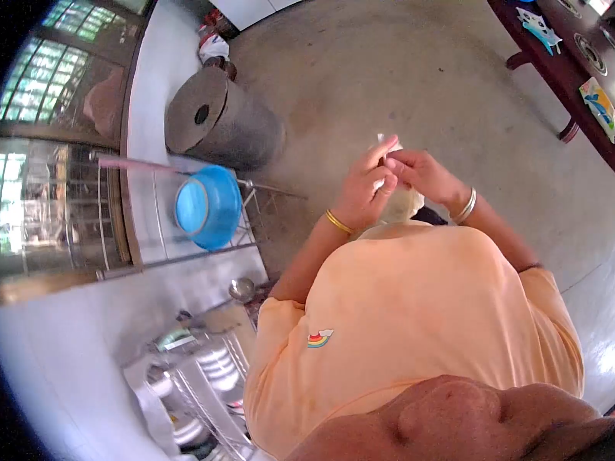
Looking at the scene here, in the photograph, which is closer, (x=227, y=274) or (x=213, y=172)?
(x=213, y=172)

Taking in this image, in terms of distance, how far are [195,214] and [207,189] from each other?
114 mm

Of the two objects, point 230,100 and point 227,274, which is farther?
point 227,274

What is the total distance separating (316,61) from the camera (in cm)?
144.4

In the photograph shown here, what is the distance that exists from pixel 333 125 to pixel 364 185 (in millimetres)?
1274

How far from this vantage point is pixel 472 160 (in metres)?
1.120

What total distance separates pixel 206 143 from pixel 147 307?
28.76 inches

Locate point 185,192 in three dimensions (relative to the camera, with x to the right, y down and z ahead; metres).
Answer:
(-0.529, -0.160, 0.914)

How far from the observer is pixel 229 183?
0.924 meters

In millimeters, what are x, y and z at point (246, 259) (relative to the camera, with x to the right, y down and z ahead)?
(-408, 190, 1520)

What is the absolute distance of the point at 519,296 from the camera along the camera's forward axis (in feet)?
0.534

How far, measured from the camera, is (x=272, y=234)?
1.588m

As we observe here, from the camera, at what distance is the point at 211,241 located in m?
0.966

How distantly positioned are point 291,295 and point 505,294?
31.0cm

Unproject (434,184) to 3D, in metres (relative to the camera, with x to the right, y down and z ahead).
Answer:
(0.182, -0.068, 0.300)

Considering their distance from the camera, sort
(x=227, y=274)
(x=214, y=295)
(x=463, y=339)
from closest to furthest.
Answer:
(x=463, y=339)
(x=214, y=295)
(x=227, y=274)

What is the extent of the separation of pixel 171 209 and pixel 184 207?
4.72 inches

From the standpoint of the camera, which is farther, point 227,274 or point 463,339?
point 227,274

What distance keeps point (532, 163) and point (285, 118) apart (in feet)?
5.524

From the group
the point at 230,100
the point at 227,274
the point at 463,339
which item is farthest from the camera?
the point at 227,274

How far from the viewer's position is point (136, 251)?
29.91 inches

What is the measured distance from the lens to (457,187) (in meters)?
0.294

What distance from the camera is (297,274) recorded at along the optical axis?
385 millimetres
